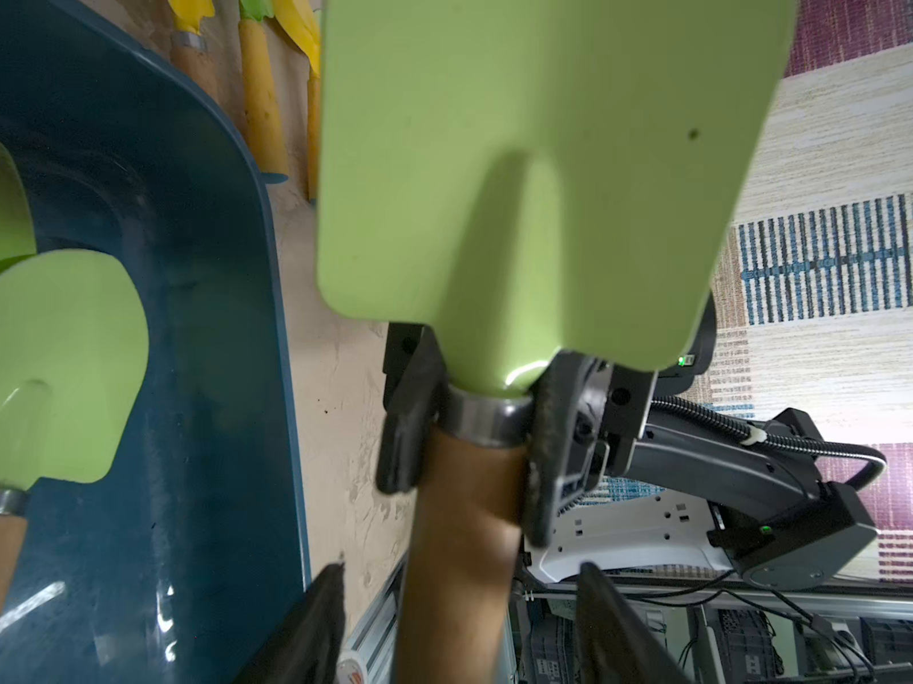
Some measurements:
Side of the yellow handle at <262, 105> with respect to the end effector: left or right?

Left, no doubt.

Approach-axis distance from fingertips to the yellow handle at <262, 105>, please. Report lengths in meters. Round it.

About 0.25 m.

